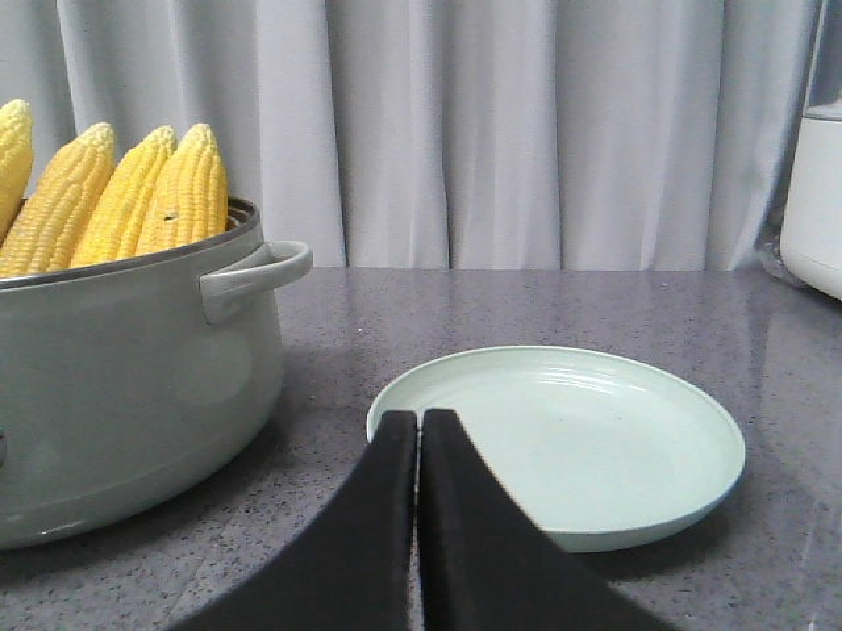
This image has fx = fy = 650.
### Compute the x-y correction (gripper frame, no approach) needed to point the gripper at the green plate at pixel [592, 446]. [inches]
4 in right, then 6 in down

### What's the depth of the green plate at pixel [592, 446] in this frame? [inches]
about 14 in

